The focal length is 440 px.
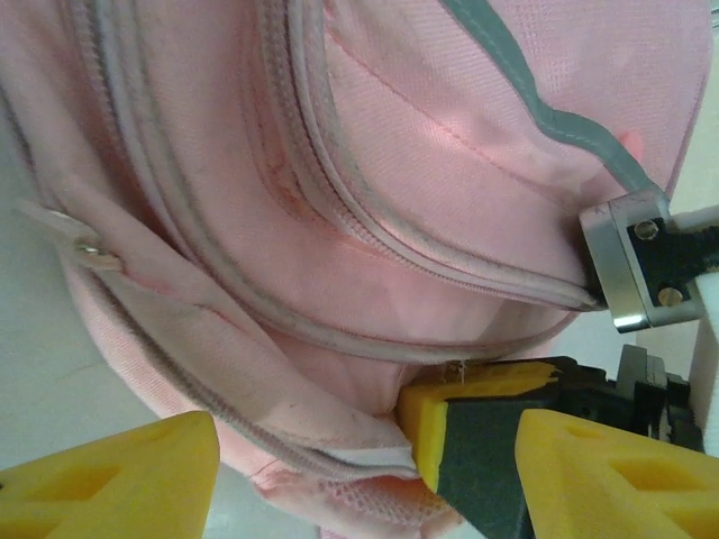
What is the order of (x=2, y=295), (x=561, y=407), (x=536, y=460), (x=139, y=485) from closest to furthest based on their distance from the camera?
(x=139, y=485)
(x=536, y=460)
(x=2, y=295)
(x=561, y=407)

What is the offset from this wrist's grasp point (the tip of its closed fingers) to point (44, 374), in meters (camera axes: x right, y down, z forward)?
(-0.087, -0.006, 0.025)

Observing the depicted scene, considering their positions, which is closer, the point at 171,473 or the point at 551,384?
the point at 171,473

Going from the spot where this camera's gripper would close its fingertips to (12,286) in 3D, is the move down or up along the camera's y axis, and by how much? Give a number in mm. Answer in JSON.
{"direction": "up", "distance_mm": 30}

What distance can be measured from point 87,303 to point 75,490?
0.060 metres

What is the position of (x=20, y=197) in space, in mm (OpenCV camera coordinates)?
(-88, -18, 114)

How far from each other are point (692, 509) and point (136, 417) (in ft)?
0.451

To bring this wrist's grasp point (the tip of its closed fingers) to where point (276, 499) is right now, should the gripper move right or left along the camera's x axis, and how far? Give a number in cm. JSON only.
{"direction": "left", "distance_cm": 3.0}

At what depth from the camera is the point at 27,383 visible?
115 millimetres

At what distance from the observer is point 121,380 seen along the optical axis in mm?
131

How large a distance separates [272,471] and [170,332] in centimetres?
6.9

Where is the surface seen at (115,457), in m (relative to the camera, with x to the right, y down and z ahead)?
(-0.040, 0.031, 0.072)

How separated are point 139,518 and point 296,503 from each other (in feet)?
0.315

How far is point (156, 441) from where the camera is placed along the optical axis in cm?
7.7

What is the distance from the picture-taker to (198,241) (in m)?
0.109

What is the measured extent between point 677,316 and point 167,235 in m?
0.138

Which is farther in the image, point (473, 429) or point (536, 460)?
point (473, 429)

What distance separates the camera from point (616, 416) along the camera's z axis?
0.131 meters

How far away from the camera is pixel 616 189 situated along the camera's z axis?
168mm

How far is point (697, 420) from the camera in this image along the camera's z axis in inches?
5.29

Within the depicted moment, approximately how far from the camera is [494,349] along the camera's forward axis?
0.574 feet

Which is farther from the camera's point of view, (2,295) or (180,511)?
(2,295)

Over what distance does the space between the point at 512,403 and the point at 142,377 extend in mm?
110

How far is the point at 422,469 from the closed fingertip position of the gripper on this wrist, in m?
0.074

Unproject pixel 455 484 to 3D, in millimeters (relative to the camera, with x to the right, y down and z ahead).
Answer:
(32, 74, 149)

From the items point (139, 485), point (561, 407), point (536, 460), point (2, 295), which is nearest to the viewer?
point (139, 485)

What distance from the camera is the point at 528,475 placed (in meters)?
0.089
